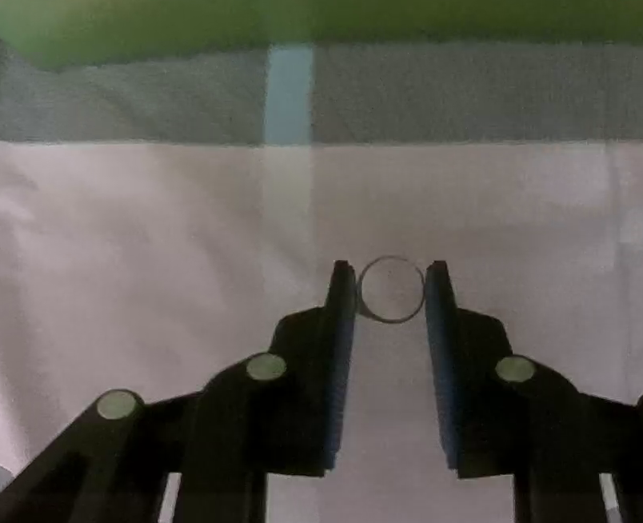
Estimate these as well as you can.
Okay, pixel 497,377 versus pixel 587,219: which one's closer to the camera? pixel 497,377
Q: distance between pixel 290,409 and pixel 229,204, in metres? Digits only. 0.081
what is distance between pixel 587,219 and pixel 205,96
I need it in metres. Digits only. 0.128
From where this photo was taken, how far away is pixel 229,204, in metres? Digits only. 0.147
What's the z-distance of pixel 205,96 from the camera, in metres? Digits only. 0.149
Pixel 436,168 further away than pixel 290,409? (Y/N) Y
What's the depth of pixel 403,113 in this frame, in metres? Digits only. 0.144
